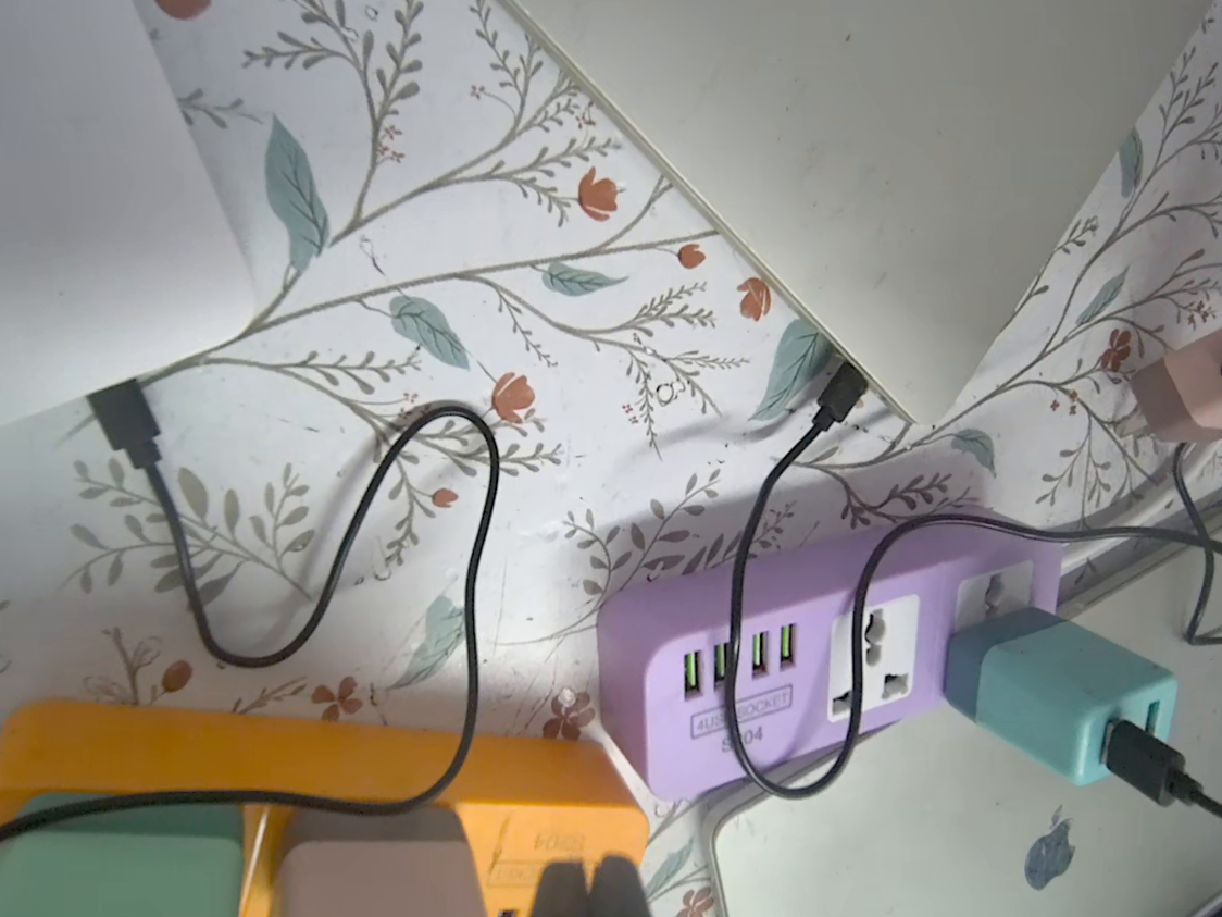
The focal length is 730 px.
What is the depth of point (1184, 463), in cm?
29.3
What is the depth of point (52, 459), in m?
0.15
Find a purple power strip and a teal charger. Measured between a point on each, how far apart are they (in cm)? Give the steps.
Purple power strip: at (666, 622), depth ≈ 19.8 cm
Teal charger: at (1043, 682), depth ≈ 20.8 cm
Gap across the image ≈ 11.0 cm
Depth gap = 20.8 - 19.8 = 1.0 cm
Straight-line distance = sqrt(gap across the image^2 + depth gap^2) = sqrt(11.0^2 + 1.0^2) = 11.0 cm
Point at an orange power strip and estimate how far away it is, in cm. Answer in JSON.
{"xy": [543, 804], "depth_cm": 19.0}
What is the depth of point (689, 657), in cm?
19.5
